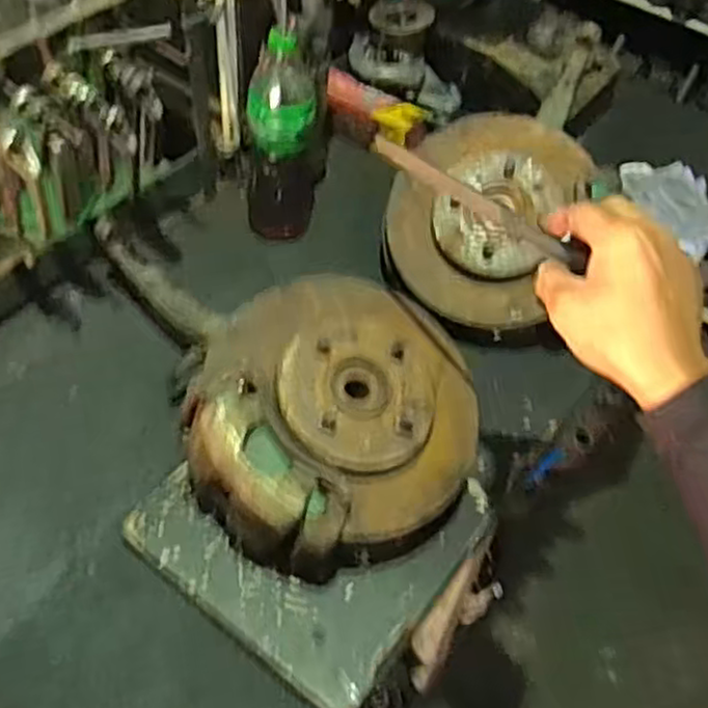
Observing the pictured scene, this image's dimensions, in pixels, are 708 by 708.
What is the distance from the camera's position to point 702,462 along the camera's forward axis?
0.42 meters

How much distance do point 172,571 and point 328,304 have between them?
28.9 centimetres

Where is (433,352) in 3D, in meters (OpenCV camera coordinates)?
(0.078, -0.002, 0.736)

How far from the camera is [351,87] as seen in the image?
113.1cm

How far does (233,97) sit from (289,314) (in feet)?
1.37

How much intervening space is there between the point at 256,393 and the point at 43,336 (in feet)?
1.21

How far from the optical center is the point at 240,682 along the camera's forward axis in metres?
0.67

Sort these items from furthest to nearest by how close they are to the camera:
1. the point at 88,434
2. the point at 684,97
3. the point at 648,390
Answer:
the point at 684,97
the point at 88,434
the point at 648,390

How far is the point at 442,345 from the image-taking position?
75.3 cm

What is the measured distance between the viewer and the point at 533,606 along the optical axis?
1.58 metres

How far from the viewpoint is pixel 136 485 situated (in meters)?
0.77

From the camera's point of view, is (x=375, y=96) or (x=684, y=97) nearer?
(x=375, y=96)

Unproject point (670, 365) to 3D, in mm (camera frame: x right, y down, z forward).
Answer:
(179, 7, 423)

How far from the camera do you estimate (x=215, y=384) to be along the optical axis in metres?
0.64

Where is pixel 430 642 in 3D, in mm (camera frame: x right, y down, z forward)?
(130, 489, 1271)

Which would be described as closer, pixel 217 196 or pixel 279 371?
pixel 279 371

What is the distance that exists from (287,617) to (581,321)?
0.39 metres

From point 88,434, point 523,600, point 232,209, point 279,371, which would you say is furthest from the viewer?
point 523,600

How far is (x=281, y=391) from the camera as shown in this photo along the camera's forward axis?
65.1cm

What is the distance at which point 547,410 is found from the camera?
2.728 feet

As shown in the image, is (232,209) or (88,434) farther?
(232,209)

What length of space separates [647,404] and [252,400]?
328 mm

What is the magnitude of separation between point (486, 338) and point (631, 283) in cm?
47.6
